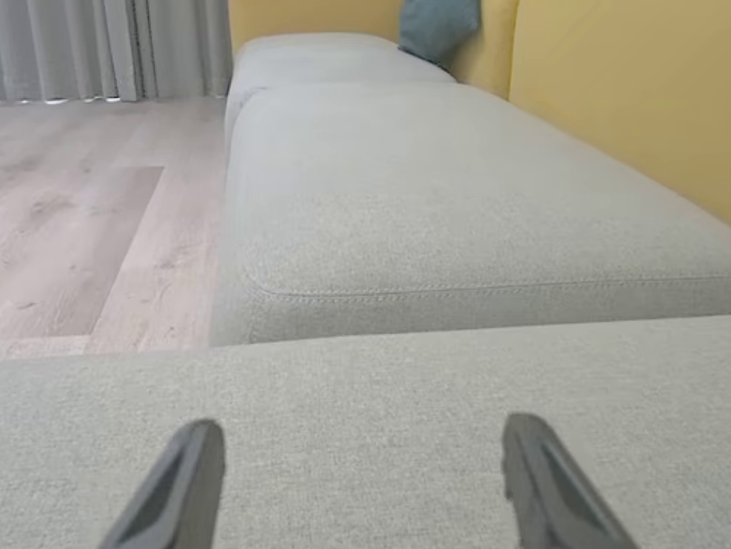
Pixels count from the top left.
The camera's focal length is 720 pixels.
pixel (284, 220) distance from viewpoint = 29.7 in.
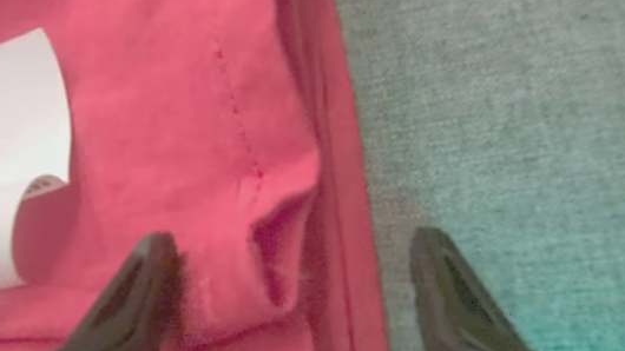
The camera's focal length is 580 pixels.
pixel (599, 159) distance from viewpoint = 3.9 in.
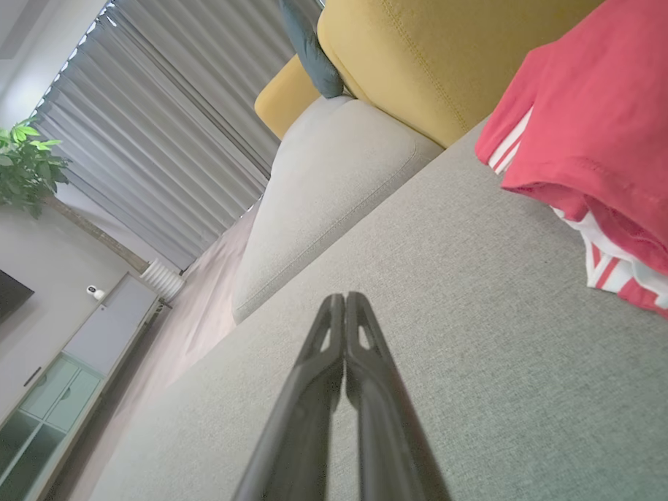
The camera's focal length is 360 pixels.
pixel (277, 39) distance from viewpoint = 133.7 in.
